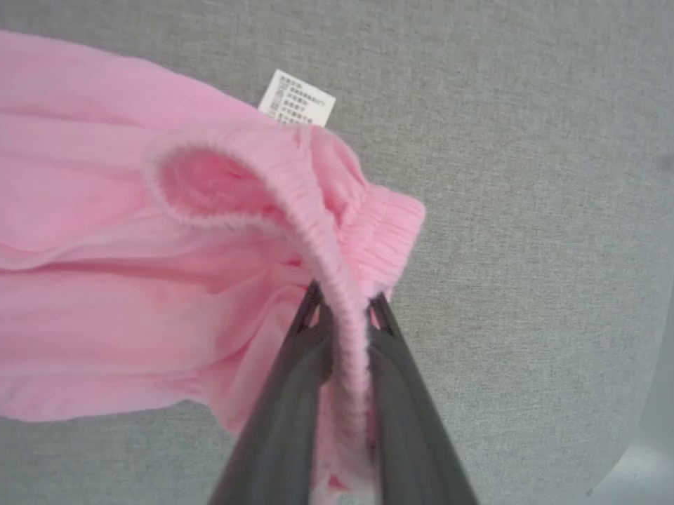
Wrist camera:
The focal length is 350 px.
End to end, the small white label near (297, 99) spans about 2.7 cm.
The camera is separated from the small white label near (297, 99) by 14.0 cm.
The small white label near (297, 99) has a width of 1.8 cm.
